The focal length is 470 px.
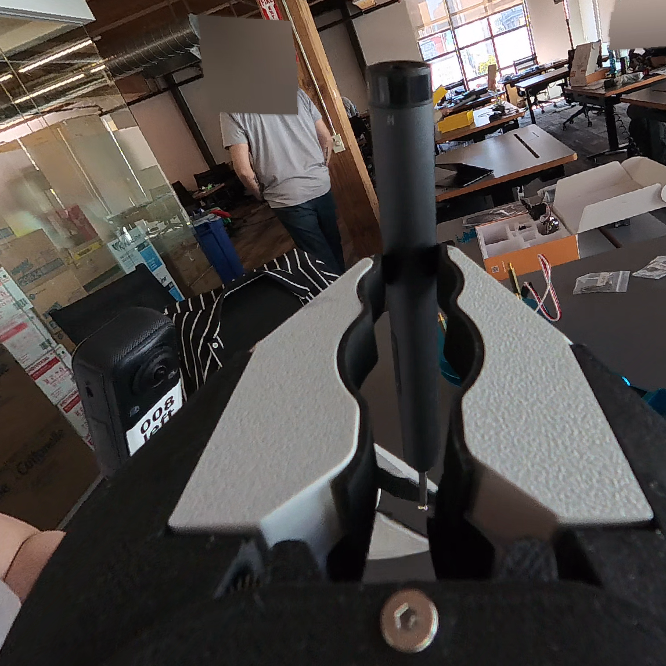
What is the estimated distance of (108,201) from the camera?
3.386m

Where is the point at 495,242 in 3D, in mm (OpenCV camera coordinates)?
(603, -340, 1615)

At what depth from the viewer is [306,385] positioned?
3.51 inches

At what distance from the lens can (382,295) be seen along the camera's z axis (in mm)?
129

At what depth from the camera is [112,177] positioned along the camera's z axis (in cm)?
347.6

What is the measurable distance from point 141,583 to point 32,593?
0.52 inches

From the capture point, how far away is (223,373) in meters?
0.095

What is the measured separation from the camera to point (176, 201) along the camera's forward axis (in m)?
4.063

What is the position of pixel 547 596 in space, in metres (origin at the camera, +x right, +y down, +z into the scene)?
(0.024, 0.029, 0.051)

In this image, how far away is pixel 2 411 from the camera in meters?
2.460

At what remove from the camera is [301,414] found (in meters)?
0.084

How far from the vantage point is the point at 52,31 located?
11.127 feet

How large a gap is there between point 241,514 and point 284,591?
0.015 meters

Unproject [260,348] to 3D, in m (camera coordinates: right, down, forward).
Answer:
(-0.013, 0.002, 0.100)
